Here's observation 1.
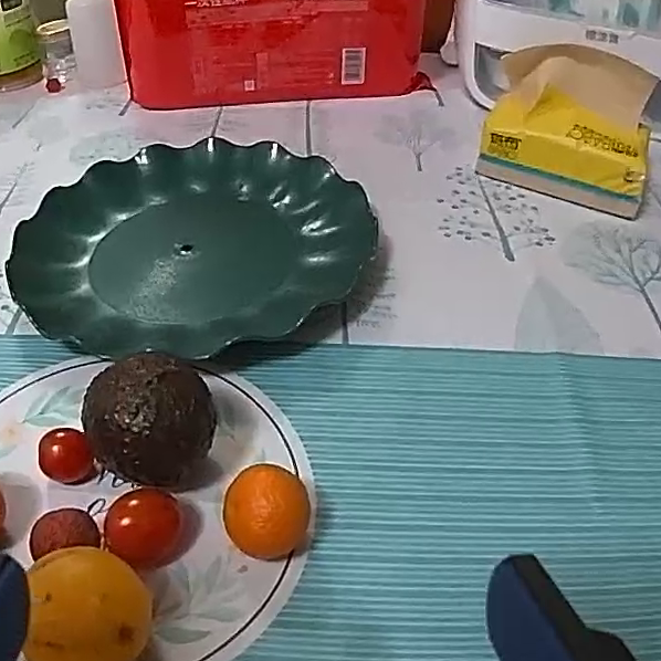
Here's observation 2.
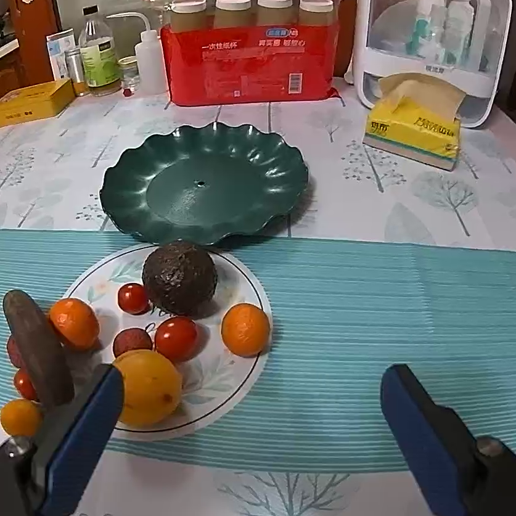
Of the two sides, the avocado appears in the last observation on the left.
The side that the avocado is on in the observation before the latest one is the left.
